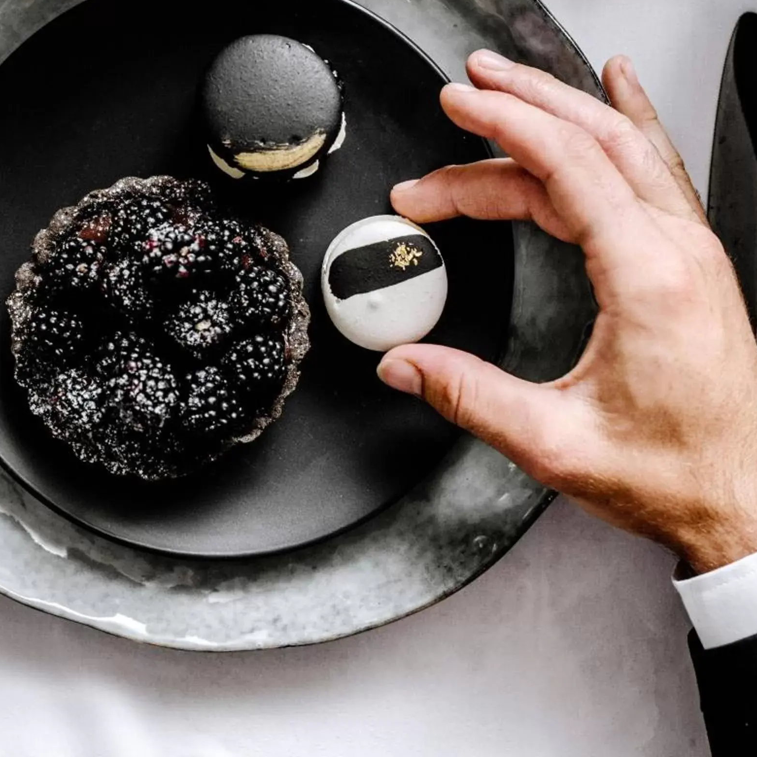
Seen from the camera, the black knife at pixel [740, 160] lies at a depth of 0.59 m.
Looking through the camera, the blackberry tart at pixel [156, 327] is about 0.55 m away.
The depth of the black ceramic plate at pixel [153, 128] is 0.58 m.
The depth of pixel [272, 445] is 0.58 m.
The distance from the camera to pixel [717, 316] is 0.54 m.
